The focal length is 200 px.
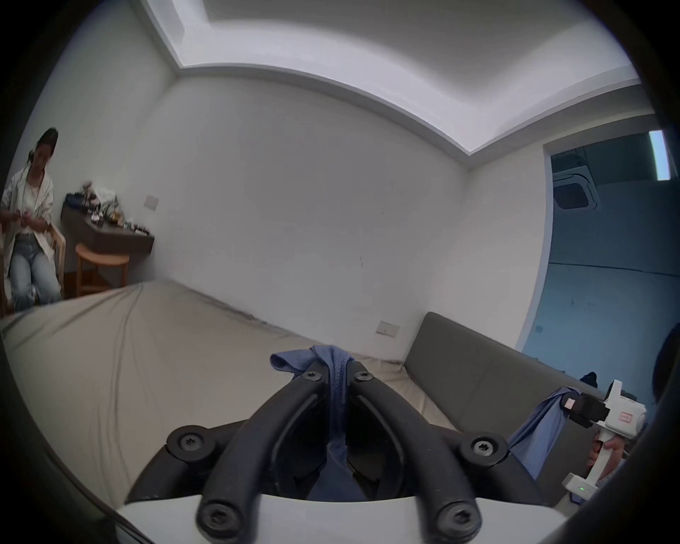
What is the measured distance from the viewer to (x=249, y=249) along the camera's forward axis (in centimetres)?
130.0

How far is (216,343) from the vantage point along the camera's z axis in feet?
2.74

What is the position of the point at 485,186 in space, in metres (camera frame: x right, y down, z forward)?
(1.183, -0.710, 1.268)

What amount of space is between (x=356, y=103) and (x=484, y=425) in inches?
90.11

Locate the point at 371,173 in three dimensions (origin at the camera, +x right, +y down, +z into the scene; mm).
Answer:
(232, -744, 1381)

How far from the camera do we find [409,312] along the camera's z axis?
1.51 metres

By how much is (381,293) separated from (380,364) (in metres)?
0.54

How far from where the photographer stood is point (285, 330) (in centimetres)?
138.3

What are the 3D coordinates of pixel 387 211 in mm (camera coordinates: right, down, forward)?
(350, -455, 1422)

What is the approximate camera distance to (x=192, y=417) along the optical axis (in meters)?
0.39

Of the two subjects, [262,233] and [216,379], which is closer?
[216,379]

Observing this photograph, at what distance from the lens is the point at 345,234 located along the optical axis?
54.72 inches

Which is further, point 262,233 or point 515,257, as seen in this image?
point 262,233

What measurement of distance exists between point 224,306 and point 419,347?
4.768ft

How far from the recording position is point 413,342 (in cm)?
149.6

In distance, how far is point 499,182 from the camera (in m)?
1.11

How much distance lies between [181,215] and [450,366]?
212.7cm

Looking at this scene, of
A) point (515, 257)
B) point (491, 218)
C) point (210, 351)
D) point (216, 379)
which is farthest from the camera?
point (491, 218)

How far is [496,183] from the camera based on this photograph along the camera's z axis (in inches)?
44.98

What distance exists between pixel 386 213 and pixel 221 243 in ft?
3.98

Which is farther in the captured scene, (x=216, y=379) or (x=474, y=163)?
(x=474, y=163)

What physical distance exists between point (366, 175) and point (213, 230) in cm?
118.5

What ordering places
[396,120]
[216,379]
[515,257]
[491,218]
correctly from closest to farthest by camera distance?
[216,379] < [515,257] < [491,218] < [396,120]
